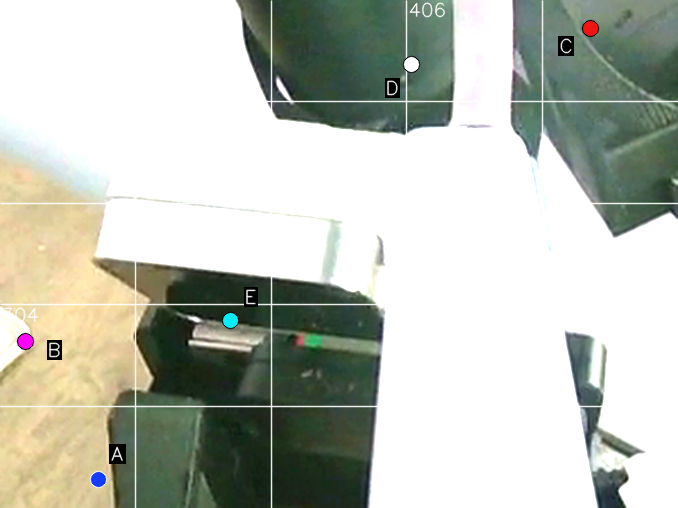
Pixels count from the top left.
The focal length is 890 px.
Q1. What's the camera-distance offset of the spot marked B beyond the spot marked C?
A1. 29.9 cm

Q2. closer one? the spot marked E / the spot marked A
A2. the spot marked E

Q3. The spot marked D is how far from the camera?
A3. 21.6 cm

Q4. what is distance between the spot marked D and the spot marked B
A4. 39.7 cm

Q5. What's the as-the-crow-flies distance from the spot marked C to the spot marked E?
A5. 14.3 cm

